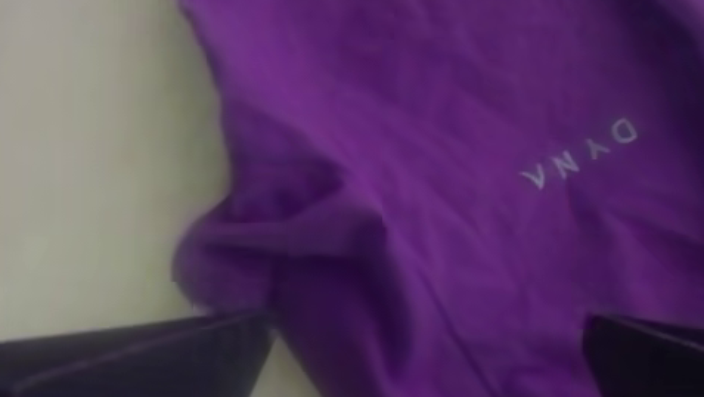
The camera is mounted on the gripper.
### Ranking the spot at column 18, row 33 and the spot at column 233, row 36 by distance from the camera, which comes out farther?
the spot at column 18, row 33

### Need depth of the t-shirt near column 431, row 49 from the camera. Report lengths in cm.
~20.3 cm

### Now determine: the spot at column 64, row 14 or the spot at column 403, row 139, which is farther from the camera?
the spot at column 64, row 14

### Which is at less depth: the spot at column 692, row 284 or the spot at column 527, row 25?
the spot at column 692, row 284

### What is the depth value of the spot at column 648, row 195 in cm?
~17.8 cm

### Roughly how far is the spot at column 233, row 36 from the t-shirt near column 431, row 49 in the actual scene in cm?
~8.1 cm

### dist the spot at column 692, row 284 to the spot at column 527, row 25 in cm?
~12.9 cm

